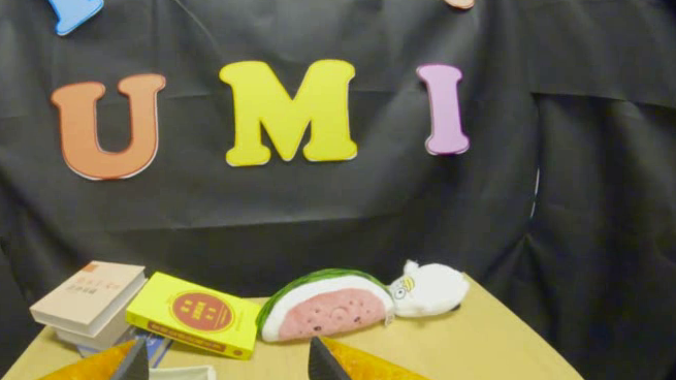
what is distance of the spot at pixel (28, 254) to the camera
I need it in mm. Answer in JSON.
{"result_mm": 661}
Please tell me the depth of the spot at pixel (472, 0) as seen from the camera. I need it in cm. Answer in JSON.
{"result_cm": 93.8}
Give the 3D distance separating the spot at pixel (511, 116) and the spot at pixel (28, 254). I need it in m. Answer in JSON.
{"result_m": 1.698}
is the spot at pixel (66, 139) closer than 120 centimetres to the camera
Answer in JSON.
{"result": true}
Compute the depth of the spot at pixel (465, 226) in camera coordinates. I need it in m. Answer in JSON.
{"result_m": 1.072}
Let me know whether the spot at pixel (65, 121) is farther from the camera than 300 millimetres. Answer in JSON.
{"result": true}
